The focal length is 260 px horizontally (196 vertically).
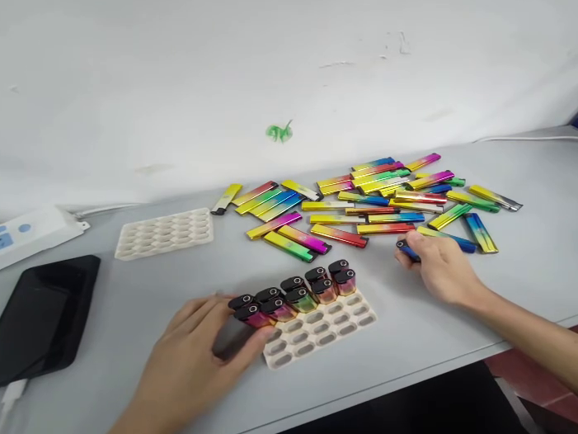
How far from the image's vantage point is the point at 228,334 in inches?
12.17

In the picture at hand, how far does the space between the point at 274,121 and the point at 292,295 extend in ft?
1.01

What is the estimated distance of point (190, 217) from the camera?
1.412 feet

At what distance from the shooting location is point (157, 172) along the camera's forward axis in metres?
0.44

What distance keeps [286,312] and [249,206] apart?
210mm

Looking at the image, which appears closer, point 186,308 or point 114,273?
point 186,308

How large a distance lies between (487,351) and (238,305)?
248mm

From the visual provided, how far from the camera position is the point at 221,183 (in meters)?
0.47

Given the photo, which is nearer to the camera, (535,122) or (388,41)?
(388,41)

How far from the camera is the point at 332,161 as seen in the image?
45.1 centimetres

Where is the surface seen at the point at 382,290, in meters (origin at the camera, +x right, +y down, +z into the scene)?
(0.111, 0.116, 0.299)

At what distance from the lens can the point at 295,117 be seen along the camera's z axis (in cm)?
37.7

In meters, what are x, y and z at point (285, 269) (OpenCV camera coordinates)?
(-0.002, 0.087, 0.340)

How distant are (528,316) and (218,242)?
1.215 feet

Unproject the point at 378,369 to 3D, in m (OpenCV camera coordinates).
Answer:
(0.086, 0.190, 0.242)

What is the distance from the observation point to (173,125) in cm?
38.5

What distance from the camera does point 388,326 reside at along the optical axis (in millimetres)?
263

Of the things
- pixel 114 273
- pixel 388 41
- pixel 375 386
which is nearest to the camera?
pixel 375 386

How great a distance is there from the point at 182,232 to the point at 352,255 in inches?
9.41

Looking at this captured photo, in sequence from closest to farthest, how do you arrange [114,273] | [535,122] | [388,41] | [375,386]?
1. [375,386]
2. [388,41]
3. [114,273]
4. [535,122]

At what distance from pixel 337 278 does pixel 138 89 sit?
1.218 ft

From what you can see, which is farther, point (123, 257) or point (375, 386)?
point (123, 257)

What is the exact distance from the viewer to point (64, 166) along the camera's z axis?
44.0 centimetres
